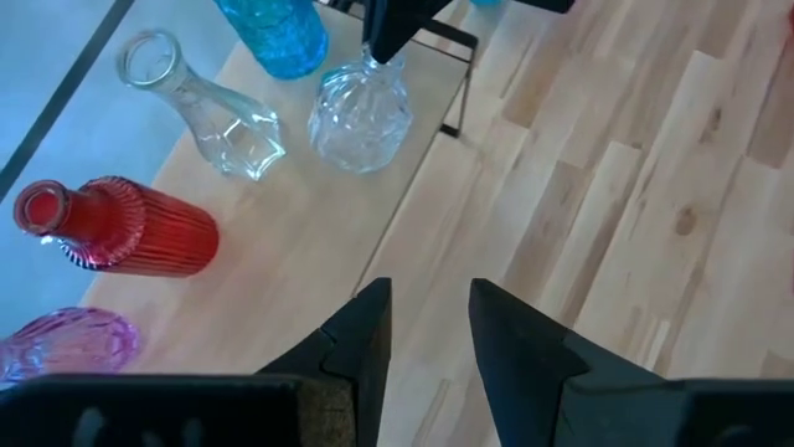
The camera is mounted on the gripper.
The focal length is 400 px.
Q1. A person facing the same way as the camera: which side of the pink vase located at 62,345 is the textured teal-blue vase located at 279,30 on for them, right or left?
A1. right

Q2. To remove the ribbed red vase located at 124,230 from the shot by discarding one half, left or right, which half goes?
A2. left

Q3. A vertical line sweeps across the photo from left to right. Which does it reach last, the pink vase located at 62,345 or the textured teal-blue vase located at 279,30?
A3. the textured teal-blue vase

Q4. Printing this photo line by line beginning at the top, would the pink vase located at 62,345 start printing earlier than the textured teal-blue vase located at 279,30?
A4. no

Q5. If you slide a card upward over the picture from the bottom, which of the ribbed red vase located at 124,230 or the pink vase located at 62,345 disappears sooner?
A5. the pink vase

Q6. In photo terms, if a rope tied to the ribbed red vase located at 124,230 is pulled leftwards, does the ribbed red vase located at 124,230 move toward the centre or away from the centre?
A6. away from the centre

